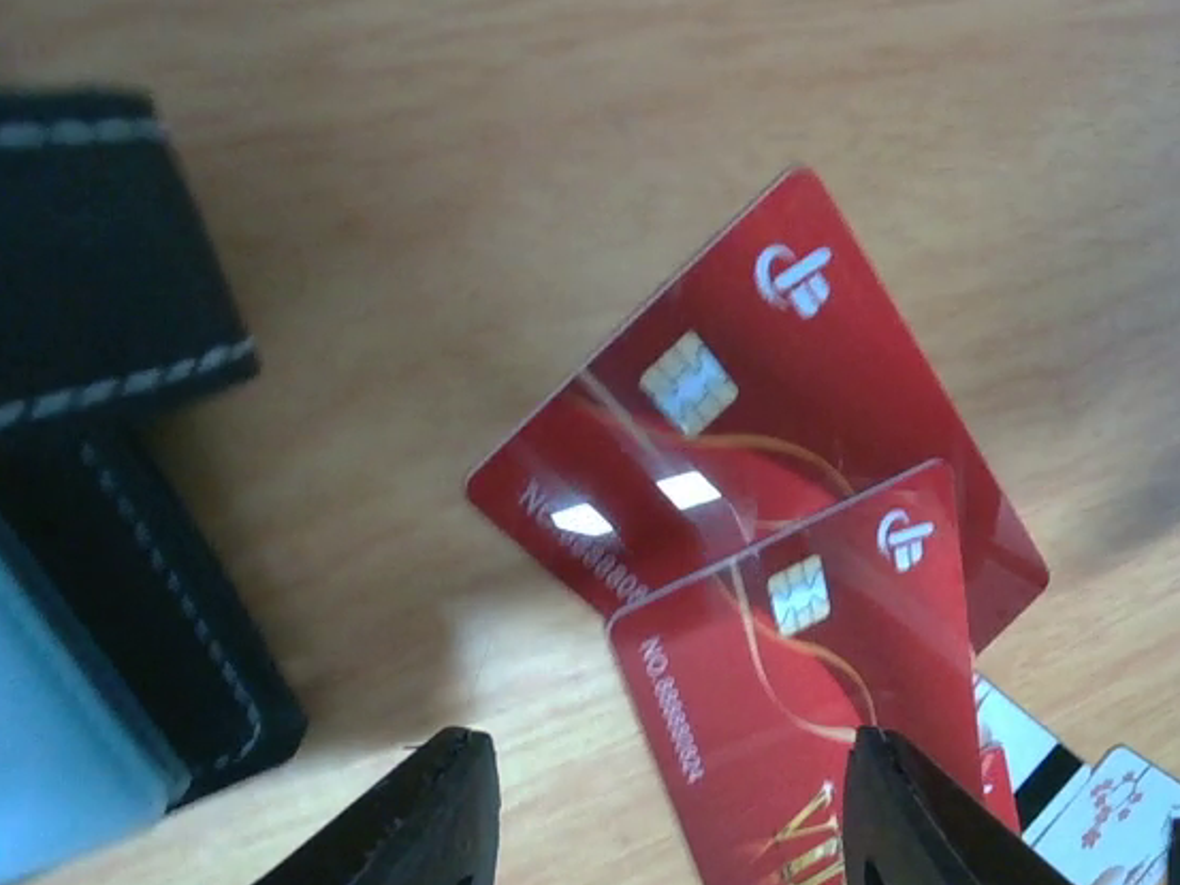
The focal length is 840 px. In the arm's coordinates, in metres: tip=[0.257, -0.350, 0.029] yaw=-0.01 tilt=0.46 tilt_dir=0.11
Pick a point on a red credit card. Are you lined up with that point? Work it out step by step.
Red credit card: at (826, 630)
Going straight down, the gripper lands at: (613, 689)
Error right in the image ~ 0.033 m
Error up in the image ~ 0.001 m
Image right, in the arm's axes = (cos(yaw), sin(yaw)) = (cos(-0.01), sin(-0.01)) = (1.000, -0.010)
Image up, in the arm's axes = (-sin(yaw), cos(yaw)) = (0.010, 1.000)
Move = error right * image right + error up * image up = 0.033 * (1.000, -0.010) + 0.001 * (0.010, 1.000) = (0.033, 0.001) m
Target = tip + move = (0.257, -0.350) + (0.033, 0.001) = (0.290, -0.349) m
Length of the move = sqrt(0.033**2 + 0.001**2) = 0.033 m
Lined up (within 0.02 m)? 0.033 >= 0.02, so no
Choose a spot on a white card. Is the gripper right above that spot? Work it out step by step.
White card: at (1106, 843)
Going straight down, the gripper lands at: (613, 689)
Error right in the image ~ 0.114 m
Error up in the image ~ -0.075 m
Image right, in the arm's axes = (cos(yaw), sin(yaw)) = (cos(-0.01), sin(-0.01)) = (1.000, -0.010)
Image up, in the arm's axes = (-sin(yaw), cos(yaw)) = (0.010, 1.000)
Move = error right * image right + error up * image up = 0.114 * (1.000, -0.010) + (-0.075) * (0.010, 1.000) = (0.113, -0.076) m
Target = tip + move = (0.257, -0.350) + (0.113, -0.076) = (0.370, -0.426) m
Length of the move = sqrt(0.113**2 + (-0.076)**2) = 0.136 m
Lined up (within 0.02 m)? 0.136 >= 0.02, so no
